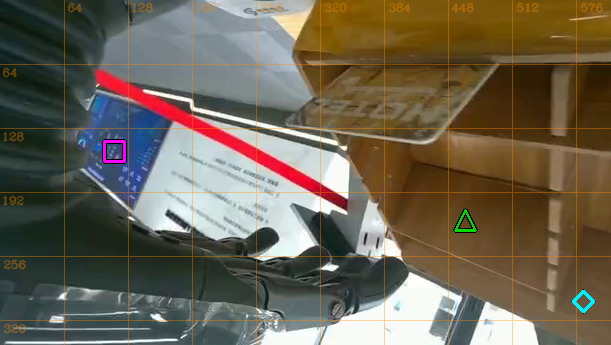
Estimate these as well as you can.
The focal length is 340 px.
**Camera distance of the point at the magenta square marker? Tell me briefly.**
5378mm, roughly.

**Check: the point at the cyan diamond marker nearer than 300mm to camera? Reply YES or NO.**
YES

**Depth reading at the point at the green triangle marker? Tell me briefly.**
I'd estimate 198mm.

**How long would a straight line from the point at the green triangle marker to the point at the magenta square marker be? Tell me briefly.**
Close to 6054mm.

